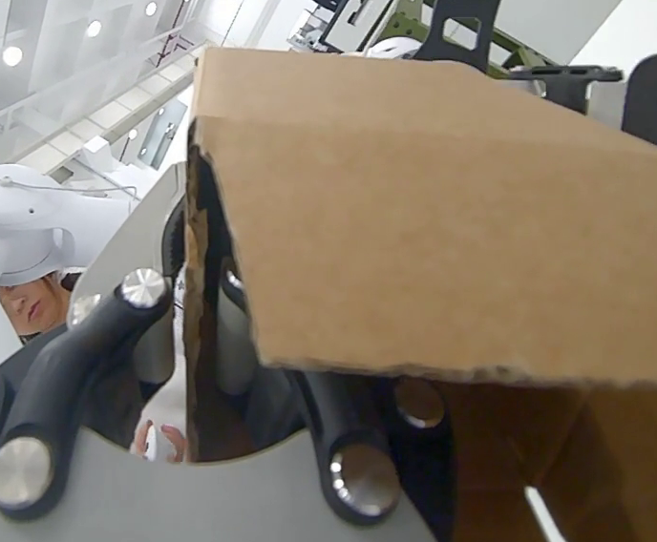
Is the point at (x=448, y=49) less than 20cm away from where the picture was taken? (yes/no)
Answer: no
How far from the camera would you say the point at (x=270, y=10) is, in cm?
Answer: ~512cm
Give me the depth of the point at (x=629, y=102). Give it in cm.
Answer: ~17cm
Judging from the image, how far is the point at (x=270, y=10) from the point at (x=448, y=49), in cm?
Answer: ~581cm
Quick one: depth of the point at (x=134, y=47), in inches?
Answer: ~211in
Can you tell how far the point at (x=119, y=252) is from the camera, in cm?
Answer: ~9cm
